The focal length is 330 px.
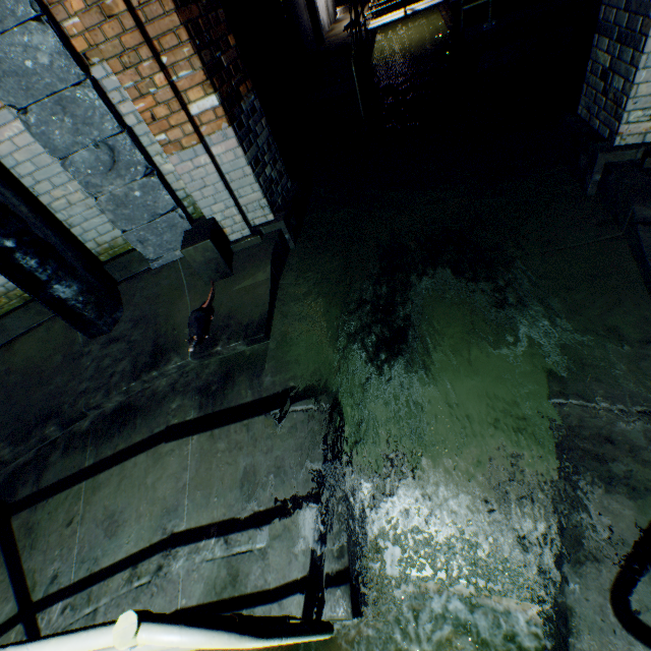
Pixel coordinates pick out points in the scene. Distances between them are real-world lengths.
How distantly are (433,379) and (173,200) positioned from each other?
119 inches

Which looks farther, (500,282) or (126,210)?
(126,210)

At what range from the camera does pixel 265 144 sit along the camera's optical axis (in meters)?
3.74

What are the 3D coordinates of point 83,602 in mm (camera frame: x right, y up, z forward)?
(-1519, -1743, 2047)

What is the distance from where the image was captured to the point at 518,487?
2.05 meters

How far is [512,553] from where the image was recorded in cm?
193

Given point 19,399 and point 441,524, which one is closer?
point 441,524

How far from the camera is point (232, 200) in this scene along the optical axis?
3463 millimetres

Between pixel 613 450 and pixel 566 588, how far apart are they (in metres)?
0.76

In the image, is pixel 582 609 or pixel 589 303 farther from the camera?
pixel 589 303

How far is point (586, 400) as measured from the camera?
199 centimetres

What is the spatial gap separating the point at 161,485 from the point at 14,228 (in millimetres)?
2495

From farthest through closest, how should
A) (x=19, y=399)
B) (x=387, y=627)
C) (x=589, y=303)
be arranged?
(x=387, y=627)
(x=19, y=399)
(x=589, y=303)

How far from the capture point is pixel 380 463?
93.6 inches

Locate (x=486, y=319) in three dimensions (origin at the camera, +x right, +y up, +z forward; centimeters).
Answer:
(135, 5, 273)

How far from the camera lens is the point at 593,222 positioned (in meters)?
2.83

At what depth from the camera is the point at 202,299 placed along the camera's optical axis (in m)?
3.52

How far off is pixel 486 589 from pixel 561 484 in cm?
77

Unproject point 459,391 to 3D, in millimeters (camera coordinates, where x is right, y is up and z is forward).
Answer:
(993, -487, 2416)

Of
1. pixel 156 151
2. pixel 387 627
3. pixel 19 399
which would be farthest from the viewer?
pixel 387 627

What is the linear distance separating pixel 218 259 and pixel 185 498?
2.19 metres

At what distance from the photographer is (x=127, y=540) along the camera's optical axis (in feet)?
7.30

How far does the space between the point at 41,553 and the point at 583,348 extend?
4.09 metres
